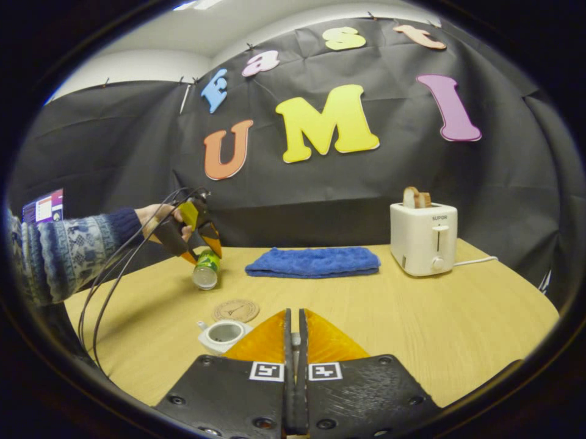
Q1. Out of the spot at [156, 328] and the spot at [286, 102], which one is the farther away?
A1. The spot at [286, 102].

Q2. Where in the image can you see the round coaster? If something is missing from the image, reply 'n/a'.
A2. [236, 310]

Q3. Estimate depth: the white toaster. I need it in meters. If something is missing from the image, reply 'n/a'.
A3. About 0.318 m.

Q4. what's the real distance the folded blue cloth near [312, 261] to the spot at [143, 219]
I need it in meters. If something is missing from the image, reply 'n/a'.
A4. About 0.427 m.

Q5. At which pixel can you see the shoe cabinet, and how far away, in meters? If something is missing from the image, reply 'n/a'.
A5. n/a

